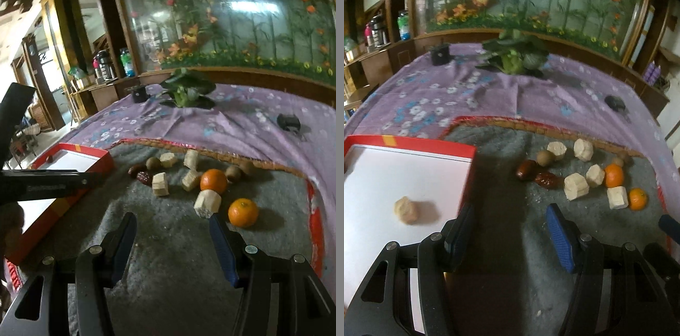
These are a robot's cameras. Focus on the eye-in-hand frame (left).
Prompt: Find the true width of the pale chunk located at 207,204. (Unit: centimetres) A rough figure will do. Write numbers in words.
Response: Three centimetres

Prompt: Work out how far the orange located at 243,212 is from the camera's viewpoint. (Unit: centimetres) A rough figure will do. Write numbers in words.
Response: Sixteen centimetres

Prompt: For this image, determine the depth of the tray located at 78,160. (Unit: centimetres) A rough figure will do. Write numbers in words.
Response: Thirty-five centimetres

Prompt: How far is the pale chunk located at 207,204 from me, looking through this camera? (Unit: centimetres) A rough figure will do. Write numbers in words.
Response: Eighteen centimetres

